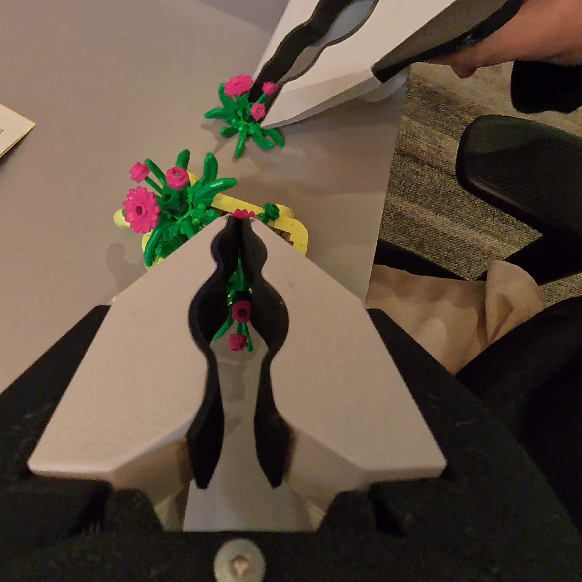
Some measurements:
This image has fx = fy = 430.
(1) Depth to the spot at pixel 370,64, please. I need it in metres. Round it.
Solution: Approx. 0.19 metres.
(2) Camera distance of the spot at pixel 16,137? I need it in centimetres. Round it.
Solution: Approx. 18 centimetres.
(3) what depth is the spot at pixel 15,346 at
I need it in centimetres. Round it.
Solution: Approx. 17 centimetres.
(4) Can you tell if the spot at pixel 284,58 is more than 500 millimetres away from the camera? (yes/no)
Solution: No.
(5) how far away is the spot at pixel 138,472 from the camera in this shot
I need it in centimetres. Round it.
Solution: Approx. 6 centimetres.
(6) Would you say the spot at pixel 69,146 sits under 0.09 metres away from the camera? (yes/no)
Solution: No.
